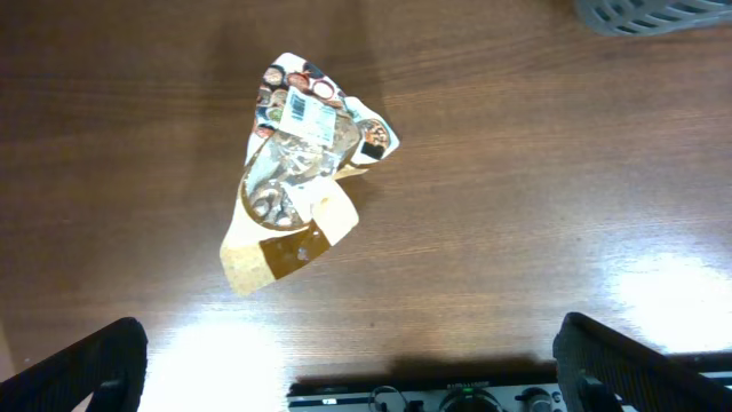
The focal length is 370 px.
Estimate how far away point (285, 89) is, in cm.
31.5
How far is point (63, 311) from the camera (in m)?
0.449
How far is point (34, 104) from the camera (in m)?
0.412
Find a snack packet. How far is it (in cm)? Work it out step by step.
Pixel: (321, 137)
Endpoints: (235, 291), (340, 90)
Span in pixels = sqrt((340 - 235)^2 + (291 - 90)^2) = 227 px
Actual span: about 20.9 cm
Distance = focal length * actual span / span in pixels = 370 * 20.9 / 227 = 34.1 cm
